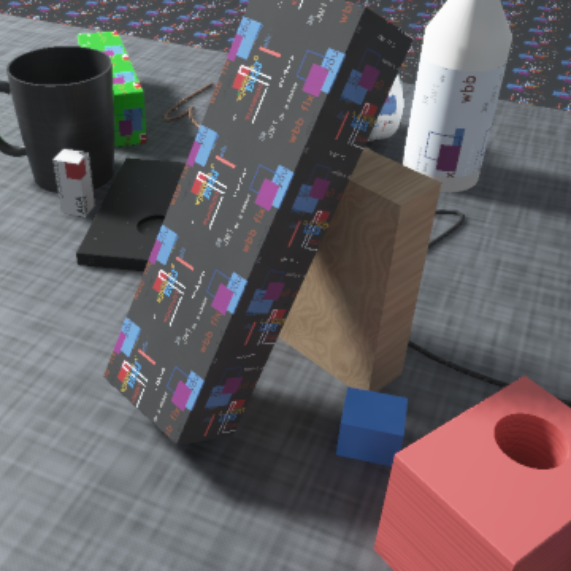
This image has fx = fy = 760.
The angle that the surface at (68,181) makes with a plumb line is 0°.
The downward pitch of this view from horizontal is 38°.
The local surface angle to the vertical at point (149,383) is 30°.
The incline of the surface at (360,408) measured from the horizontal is 0°.
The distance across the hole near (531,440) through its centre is 0.033 m.
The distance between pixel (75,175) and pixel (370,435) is 0.323 m.
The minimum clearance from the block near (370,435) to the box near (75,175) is 0.288 m.
